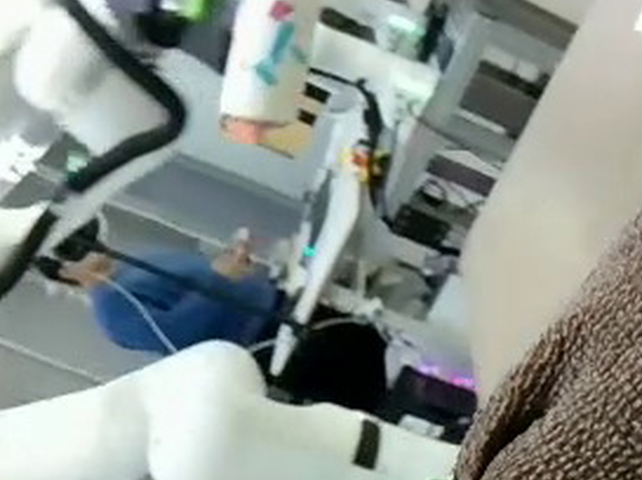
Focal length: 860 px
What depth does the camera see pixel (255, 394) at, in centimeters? Pixel (255, 394) sits about 81.1 centimeters away.
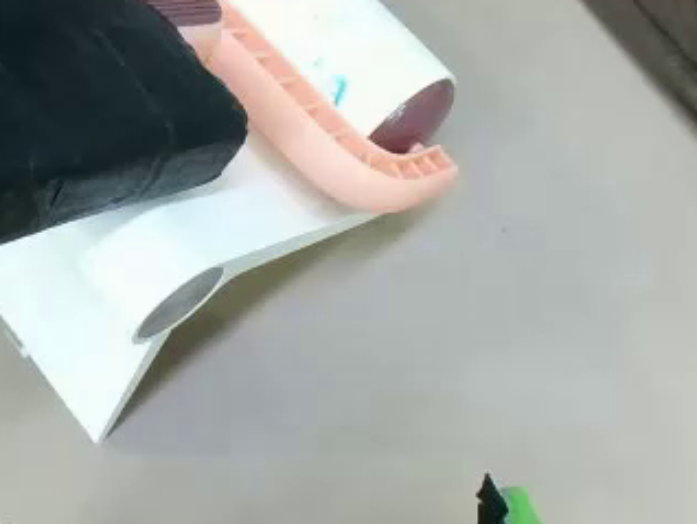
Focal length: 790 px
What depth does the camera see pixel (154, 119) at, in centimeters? Pixel (154, 119) sits about 13.7 centimeters away.
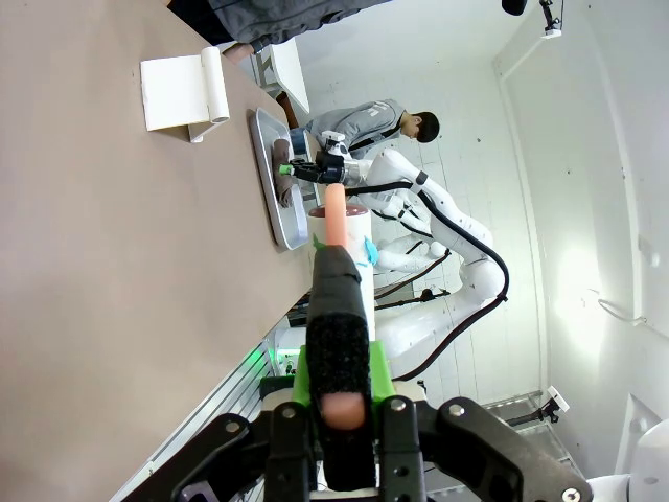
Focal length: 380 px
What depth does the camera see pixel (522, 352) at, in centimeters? Pixel (522, 352) sits about 407.7 centimeters away.
